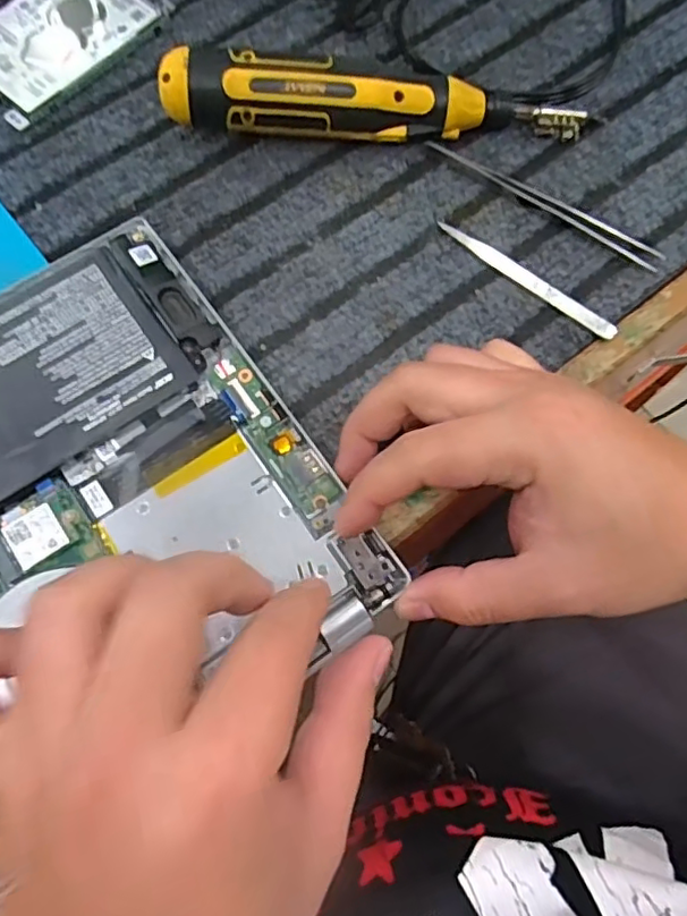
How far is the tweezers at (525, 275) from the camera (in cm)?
32.8
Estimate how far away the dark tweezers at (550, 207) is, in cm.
34.0
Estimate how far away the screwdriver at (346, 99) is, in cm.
33.6
